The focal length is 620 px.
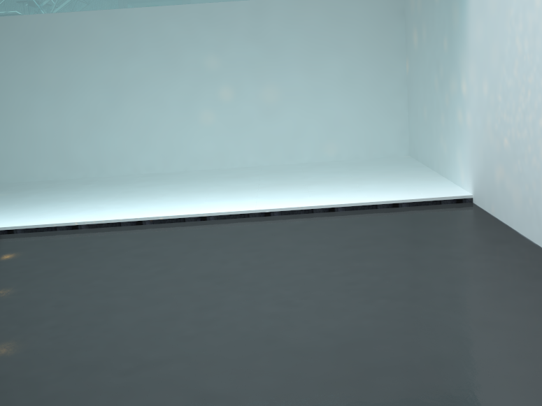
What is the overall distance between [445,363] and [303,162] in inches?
192

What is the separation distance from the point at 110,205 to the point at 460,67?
315cm

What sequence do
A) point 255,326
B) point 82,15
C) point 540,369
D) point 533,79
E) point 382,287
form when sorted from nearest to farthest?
point 540,369
point 255,326
point 382,287
point 533,79
point 82,15

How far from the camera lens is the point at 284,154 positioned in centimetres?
703

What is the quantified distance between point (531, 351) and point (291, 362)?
90cm

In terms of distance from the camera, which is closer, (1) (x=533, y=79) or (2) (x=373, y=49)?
(1) (x=533, y=79)

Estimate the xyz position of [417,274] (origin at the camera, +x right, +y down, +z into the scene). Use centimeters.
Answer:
(77, 37, 326)

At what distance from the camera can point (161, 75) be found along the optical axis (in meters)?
6.86

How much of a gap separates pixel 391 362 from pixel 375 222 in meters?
2.13

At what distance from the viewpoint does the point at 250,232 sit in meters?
4.38

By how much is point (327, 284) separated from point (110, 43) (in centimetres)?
466

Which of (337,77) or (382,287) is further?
(337,77)

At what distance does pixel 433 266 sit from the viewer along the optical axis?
3.37m

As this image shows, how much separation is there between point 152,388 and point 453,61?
12.5 ft

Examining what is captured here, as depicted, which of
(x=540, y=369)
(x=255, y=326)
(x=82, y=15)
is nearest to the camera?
(x=540, y=369)

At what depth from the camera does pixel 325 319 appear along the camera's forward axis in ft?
9.11

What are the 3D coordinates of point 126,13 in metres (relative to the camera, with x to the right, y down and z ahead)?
(-1.57, -2.07, 6.72)

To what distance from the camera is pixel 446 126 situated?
5.37 meters

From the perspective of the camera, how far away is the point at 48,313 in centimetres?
311

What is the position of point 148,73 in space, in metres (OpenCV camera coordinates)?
(-1.36, -1.44, 6.85)

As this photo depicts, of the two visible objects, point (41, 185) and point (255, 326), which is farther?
point (41, 185)

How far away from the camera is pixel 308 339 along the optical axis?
2585mm

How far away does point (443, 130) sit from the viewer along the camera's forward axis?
5477mm
